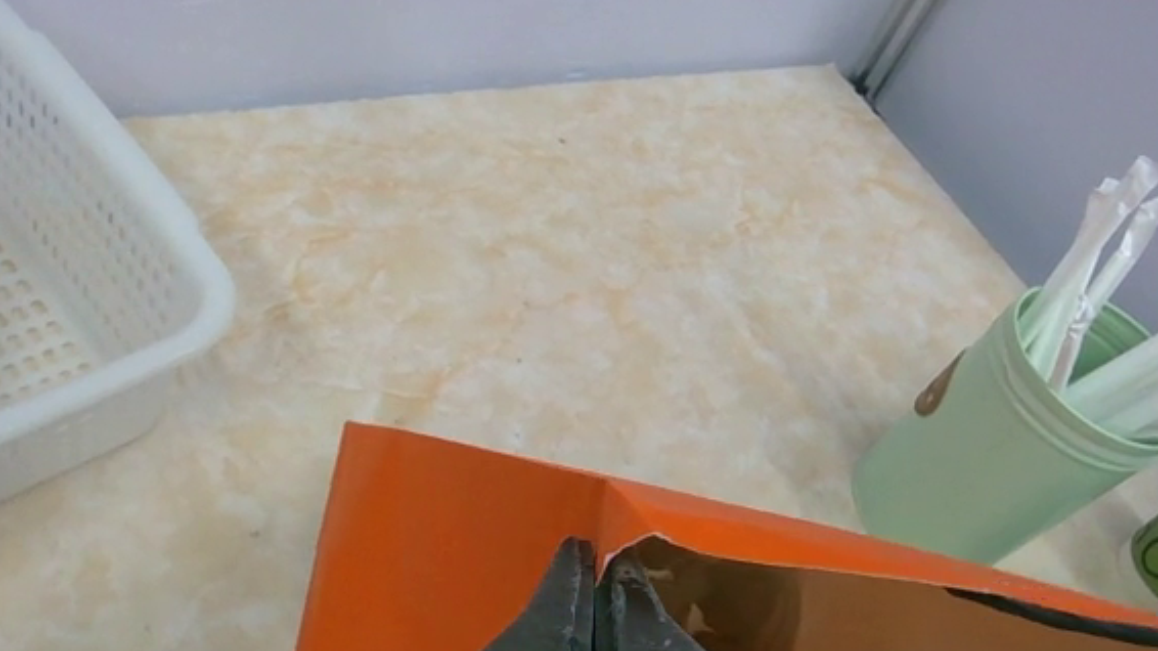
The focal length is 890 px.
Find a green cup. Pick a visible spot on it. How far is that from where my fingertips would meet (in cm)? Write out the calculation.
Where the fingertips would meet: pixel (597, 567), depth ≈ 14.9 cm
Green cup: pixel (995, 461), depth ≈ 46.4 cm
Ahead = object depth - fingertip depth = 46.4 - 14.9 = 31.5 cm
Right of the fingertips ≈ 21.0 cm
Down from the fingertips ≈ -1.5 cm
Total distance = √(ahead² + right² + down²) = √(31.5² + 21.0² + (-1.5)²) = 37.9 cm
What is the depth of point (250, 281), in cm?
51.1
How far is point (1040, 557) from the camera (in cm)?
57.9
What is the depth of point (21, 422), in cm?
31.7
